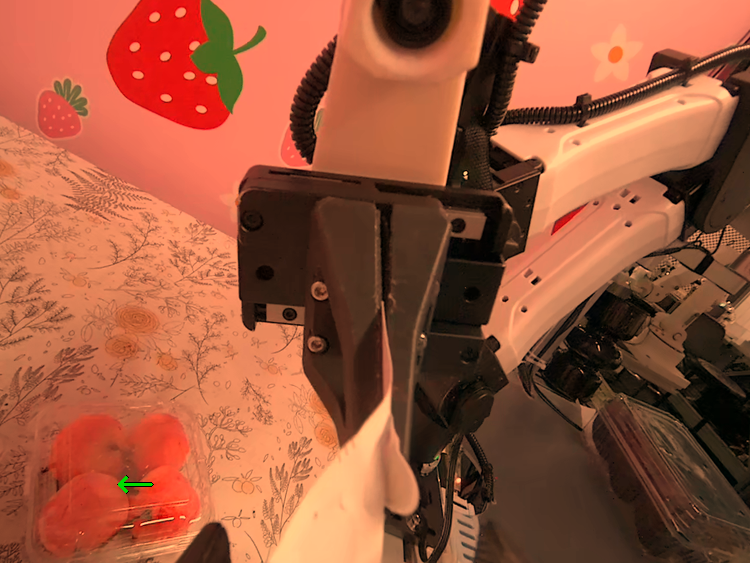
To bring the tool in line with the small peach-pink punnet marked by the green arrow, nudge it left.
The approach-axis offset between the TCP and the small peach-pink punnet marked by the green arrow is 4.8 inches.
